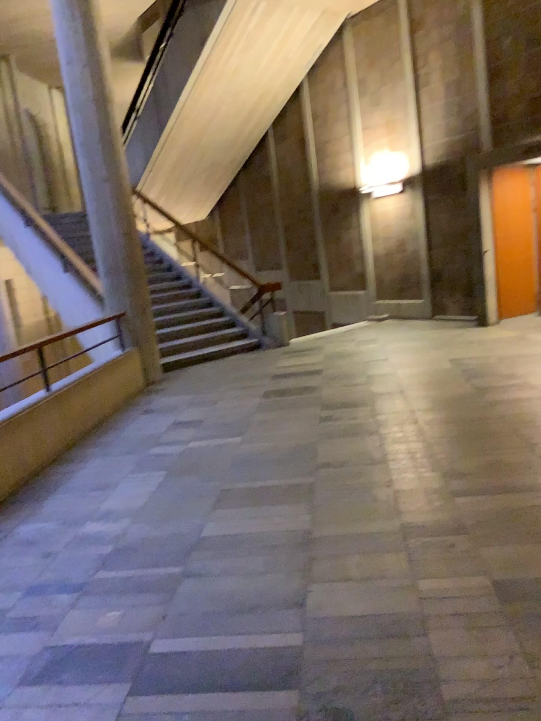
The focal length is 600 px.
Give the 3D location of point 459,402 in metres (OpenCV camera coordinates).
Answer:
(1.49, 0.39, 4.70)

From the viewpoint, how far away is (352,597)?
2410mm

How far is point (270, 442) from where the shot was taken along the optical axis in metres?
4.34

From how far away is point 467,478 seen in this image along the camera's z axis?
336 centimetres

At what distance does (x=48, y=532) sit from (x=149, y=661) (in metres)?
1.46

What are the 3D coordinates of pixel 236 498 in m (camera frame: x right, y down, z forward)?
(-0.19, 0.85, 3.50)

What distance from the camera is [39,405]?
4652 millimetres

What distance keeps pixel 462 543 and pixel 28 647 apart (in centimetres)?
187

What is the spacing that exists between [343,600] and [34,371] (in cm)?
338

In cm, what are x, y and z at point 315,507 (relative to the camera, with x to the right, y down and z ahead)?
(25, 84, 327)

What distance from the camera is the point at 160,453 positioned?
4438 millimetres

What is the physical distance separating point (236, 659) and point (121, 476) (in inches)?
86.3

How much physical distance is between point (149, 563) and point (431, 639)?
1.40 m

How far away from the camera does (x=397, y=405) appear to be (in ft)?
15.8

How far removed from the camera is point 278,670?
2.06 m

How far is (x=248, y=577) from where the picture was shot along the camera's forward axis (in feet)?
8.73

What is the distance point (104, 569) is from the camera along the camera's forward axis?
2.90m

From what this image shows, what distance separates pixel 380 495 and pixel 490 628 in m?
1.21
